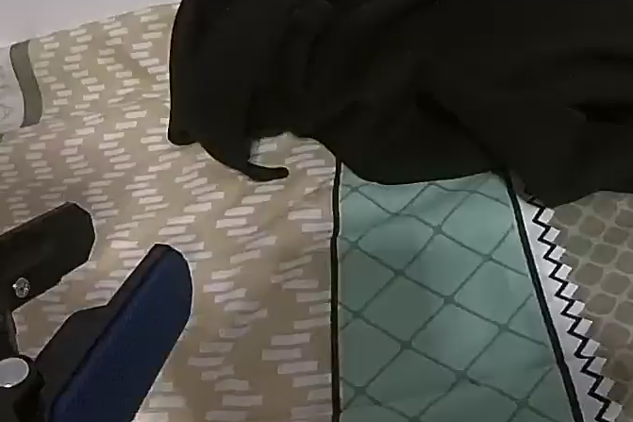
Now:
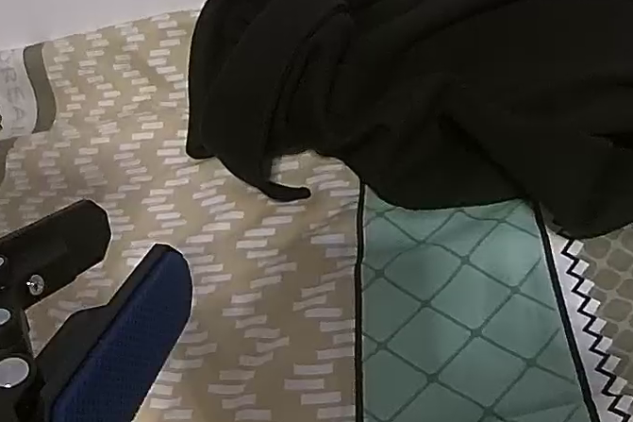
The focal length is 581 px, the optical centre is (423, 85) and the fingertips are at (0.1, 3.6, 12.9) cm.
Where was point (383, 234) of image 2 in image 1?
[358, 208]
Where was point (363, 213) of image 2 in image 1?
[339, 189]
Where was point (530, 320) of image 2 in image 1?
[502, 286]
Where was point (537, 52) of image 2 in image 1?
[509, 29]
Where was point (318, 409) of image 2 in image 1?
[295, 377]
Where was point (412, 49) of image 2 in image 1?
[386, 30]
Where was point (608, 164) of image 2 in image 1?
[584, 137]
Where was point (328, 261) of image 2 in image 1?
[306, 235]
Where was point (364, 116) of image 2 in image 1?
[341, 96]
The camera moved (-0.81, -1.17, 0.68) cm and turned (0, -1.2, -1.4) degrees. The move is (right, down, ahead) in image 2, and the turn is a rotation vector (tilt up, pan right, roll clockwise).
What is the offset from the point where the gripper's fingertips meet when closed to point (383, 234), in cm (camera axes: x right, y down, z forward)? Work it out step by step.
Match in image 1: (358, 208)
Lens distortion: small
Without the rotation = (358, 208) rotated by (0, 1.2, 1.4) degrees = (367, 206)
Disparity in y = 206 - 234 = -28 px
Pixels from centre = 206 - 85 = 121 px
Depth = (focal length × move down - pixels from centre × move ahead) / disparity = (581 × (-1.17) - 121 × 0.68) / (-28) = (-679.77 - 82.28) / (-28) = -762.05 / (-28) = 27.2 cm
Right of the camera ≈ -1.9 cm
Down from the camera ≈ 7.2 cm
From the fingertips = (right, down, depth) - fingertips = (-1.9, 7.2, 27.2) - (0.1, 3.6, 12.9) = (-2.0, 3.6, 14.3) cm
Is that point where the fingertips would close? no
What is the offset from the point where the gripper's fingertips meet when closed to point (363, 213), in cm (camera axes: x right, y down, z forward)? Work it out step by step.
Match in image 1: (339, 189)
Lens distortion: too large to triangulate
Estimated depth ≈ 28.9 cm
Right of the camera = (x - centre x) × depth / focal length = (363 - 423) × 28.9 / 581 = -3.0 cm
Down from the camera = (y - centre y) × depth / focal length = (213 - 85) × 28.9 / 581 = 6.4 cm
From the fingertips = (right, down, depth) - fingertips = (-3.0, 6.4, 28.9) - (0.1, 3.6, 12.9) = (-3.1, 2.8, 16.0) cm
Is that point where the fingertips would close? no
